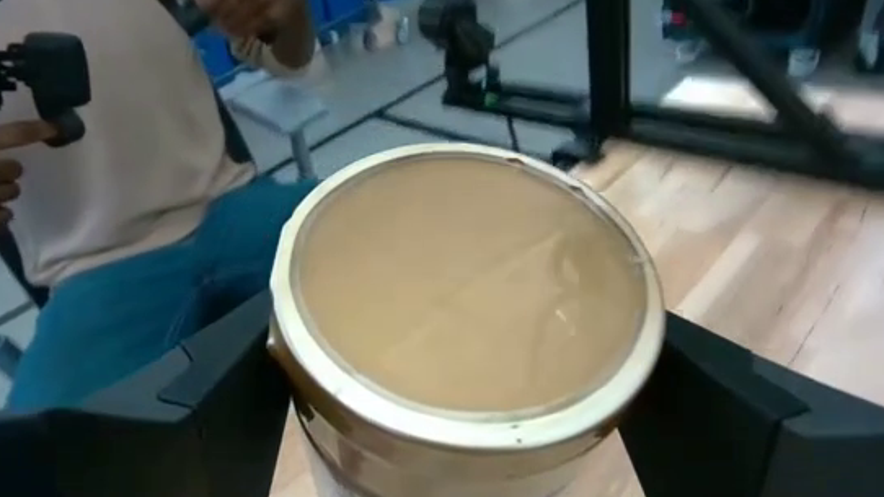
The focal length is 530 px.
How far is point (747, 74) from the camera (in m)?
0.478
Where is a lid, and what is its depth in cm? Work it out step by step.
Location: (467, 295)
Edges: (277, 264), (661, 328)
Span in the image = sqrt((661 - 277)^2 + (328 - 264)^2) = 389 px
Real span ≈ 5.7 cm
Distance from the camera = focal length * real span / span in the image = 530 * 5.7 / 389 = 7.8 cm
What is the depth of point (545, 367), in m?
0.074
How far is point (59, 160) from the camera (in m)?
0.660
